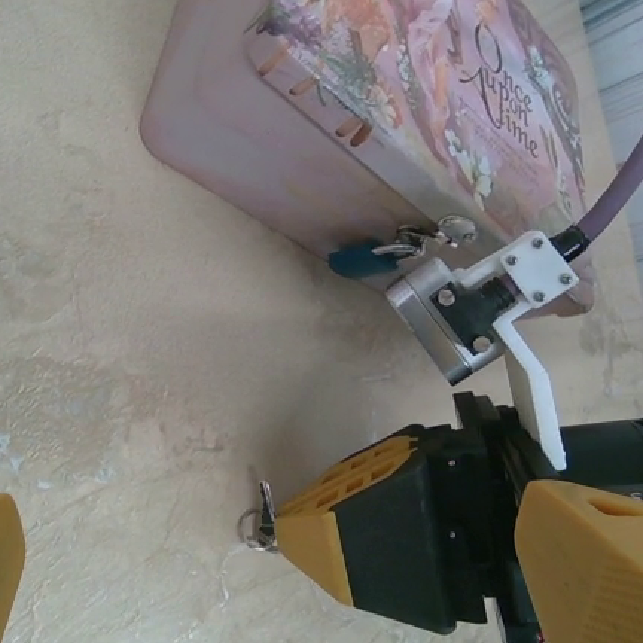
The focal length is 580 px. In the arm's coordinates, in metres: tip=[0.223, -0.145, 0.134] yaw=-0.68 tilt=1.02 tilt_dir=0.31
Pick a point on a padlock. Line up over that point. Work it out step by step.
Padlock: at (362, 259)
Going straight down, the gripper lands at: (4, 503)
Offset right in the picture ≈ 0.138 m
Offset up in the picture ≈ 0.111 m
Picture right, in the arm's axes = (cos(yaw), sin(yaw)) = (cos(-0.68), sin(-0.68)) = (0.778, -0.629)
Picture up, in the arm's axes = (-sin(yaw), cos(yaw)) = (0.629, 0.778)
Move = offset right × picture right + offset up × picture up = 0.138 × (0.778, -0.629) + 0.111 × (0.629, 0.778) = (0.177, 0.000) m
New position = tip + move = (0.223, -0.145) + (0.177, 0.000) = (0.400, -0.145) m
Distance to move = √(0.177² + 0.000²) = 0.177 m
Lined up before the move (within 0.02 m)? 0.177 ≥ 0.02, so no
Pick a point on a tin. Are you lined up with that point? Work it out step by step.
Tin: at (280, 140)
Going straight down, the gripper lands at: (4, 503)
Offset right in the picture ≈ 0.061 m
Offset up in the picture ≈ 0.131 m
Picture right, in the arm's axes = (cos(yaw), sin(yaw)) = (cos(-0.68), sin(-0.68)) = (0.778, -0.629)
Picture up, in the arm's axes = (-sin(yaw), cos(yaw)) = (0.629, 0.778)
Move = offset right × picture right + offset up × picture up = 0.061 × (0.778, -0.629) + 0.131 × (0.629, 0.778) = (0.130, 0.064) m
New position = tip + move = (0.223, -0.145) + (0.130, 0.064) = (0.353, -0.081) m
Distance to move = √(0.130² + 0.064²) = 0.145 m
Lined up (within 0.02 m)? 0.145 ≥ 0.02, so no
